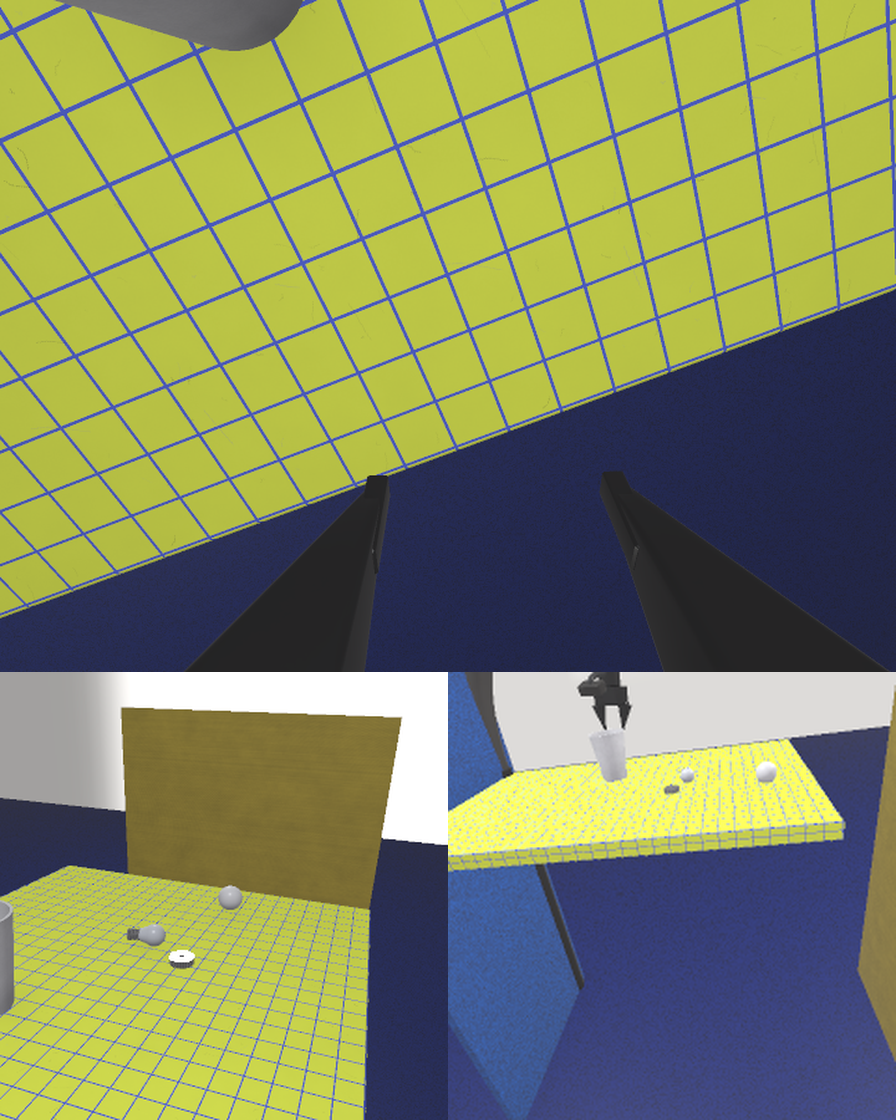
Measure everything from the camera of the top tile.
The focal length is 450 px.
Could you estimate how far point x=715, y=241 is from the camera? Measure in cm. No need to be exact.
19
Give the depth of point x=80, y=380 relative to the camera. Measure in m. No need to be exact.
0.19
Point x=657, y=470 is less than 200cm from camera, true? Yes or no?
Yes
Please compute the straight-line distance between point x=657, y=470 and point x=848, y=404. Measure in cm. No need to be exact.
54
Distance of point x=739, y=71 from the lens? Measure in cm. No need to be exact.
17
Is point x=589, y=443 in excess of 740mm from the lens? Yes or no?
Yes
